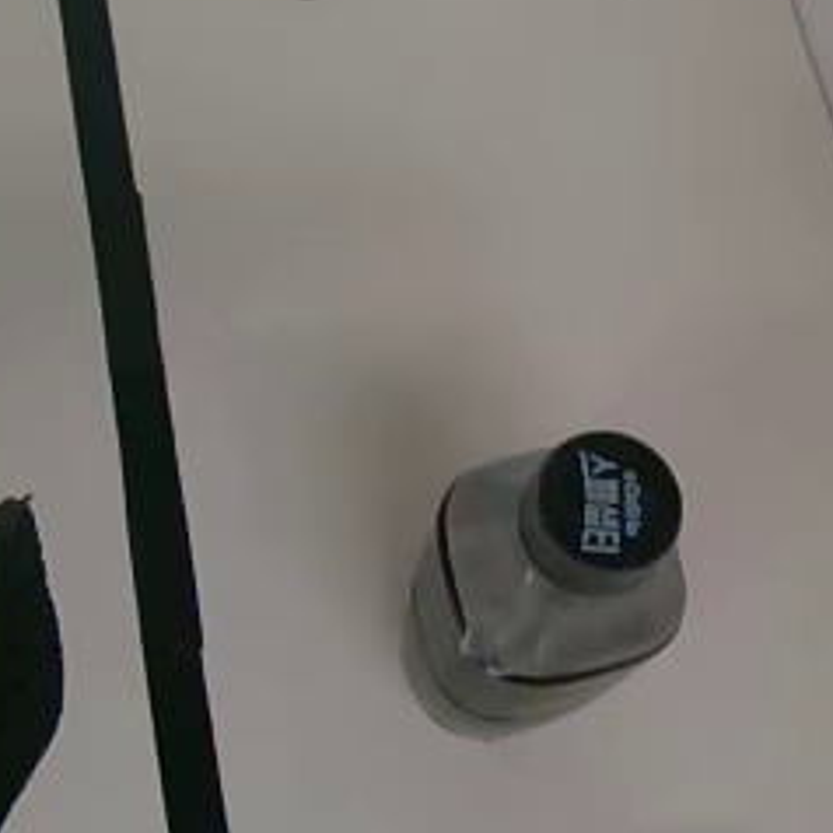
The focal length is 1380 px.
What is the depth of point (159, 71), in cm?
54.3
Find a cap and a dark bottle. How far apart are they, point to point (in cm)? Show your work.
Cap: pixel (603, 502), depth ~ 34.8 cm
Dark bottle: pixel (547, 586), depth ~ 36.0 cm
Offset across the image ~ 2.7 cm
Depth offset = 36.0 - 34.8 = 1.2 cm
Total distance = sqrt(offset across the image**2 + depth offset**2) = sqrt(2.7**2 + 1.2**2) = 3.0 cm
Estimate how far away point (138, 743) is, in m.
0.450
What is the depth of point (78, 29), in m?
0.540
